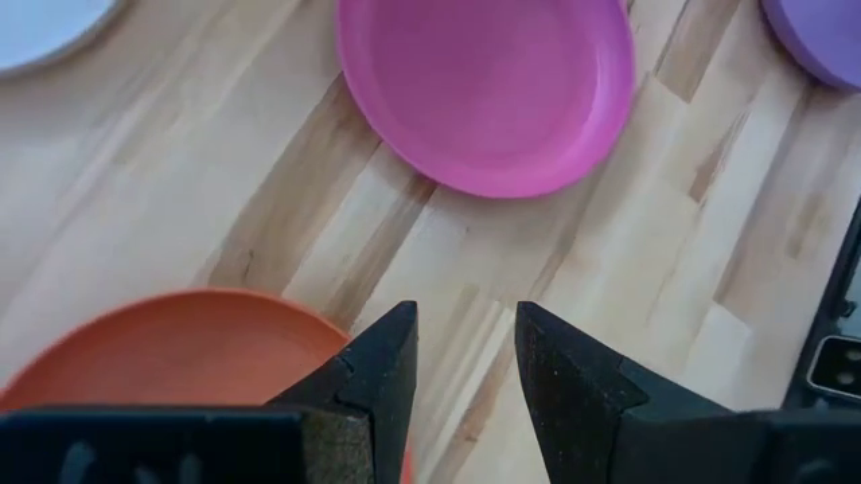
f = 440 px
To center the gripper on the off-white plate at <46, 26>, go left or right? left
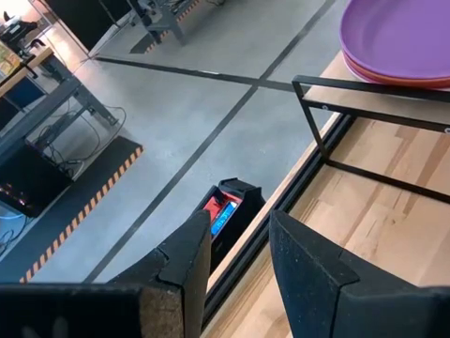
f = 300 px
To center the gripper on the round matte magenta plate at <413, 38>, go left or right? right
